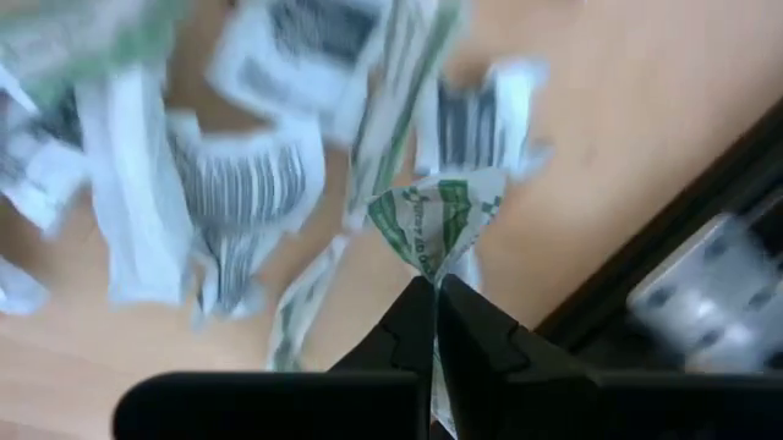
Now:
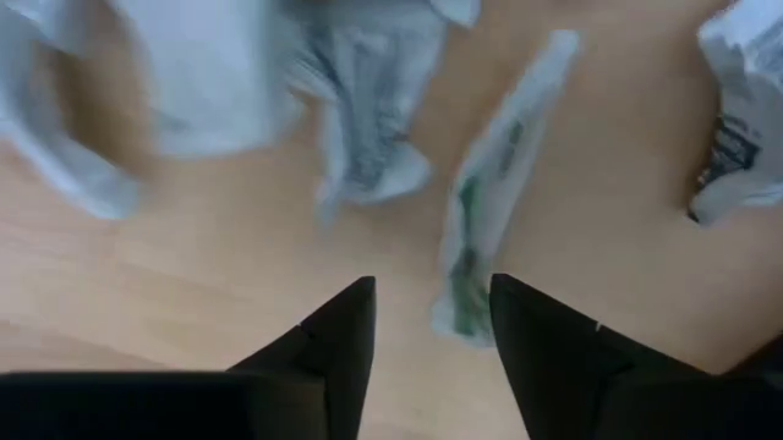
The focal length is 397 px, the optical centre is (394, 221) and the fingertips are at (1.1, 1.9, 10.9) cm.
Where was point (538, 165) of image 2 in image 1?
[331, 295]
